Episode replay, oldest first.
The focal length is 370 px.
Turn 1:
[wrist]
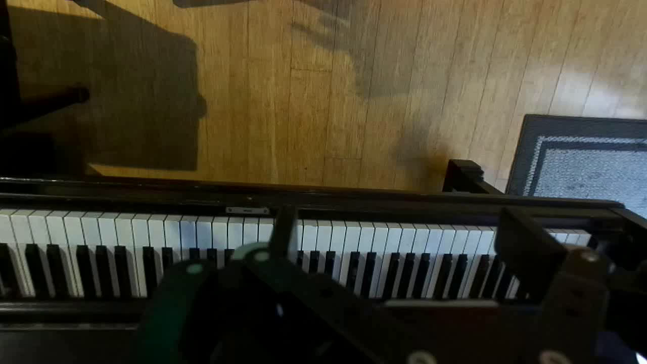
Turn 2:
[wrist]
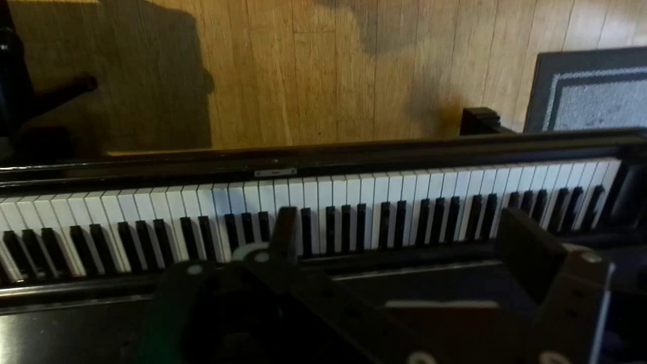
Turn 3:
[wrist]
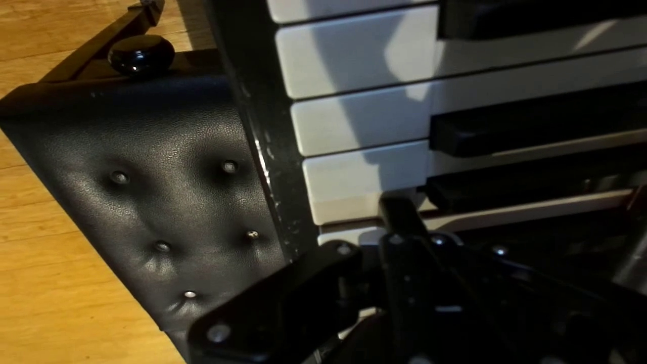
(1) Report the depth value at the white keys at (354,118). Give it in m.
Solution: Roughly 0.129 m.
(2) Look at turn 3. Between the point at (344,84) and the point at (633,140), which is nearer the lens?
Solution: The point at (344,84).
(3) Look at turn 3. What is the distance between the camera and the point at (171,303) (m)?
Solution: Roughly 0.676 m.
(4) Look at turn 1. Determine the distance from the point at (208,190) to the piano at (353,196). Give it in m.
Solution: Roughly 0.246 m.
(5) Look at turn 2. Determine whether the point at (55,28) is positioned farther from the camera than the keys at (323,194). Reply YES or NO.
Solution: YES.
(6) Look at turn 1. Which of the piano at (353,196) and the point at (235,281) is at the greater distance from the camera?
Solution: The piano at (353,196).
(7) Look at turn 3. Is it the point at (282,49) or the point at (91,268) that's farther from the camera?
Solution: The point at (91,268).
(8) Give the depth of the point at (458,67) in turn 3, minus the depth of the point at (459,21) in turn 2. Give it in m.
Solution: -1.133 m.
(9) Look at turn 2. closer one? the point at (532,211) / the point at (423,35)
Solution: The point at (532,211).
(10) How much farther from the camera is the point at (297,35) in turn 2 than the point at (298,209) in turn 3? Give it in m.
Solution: 1.020 m.
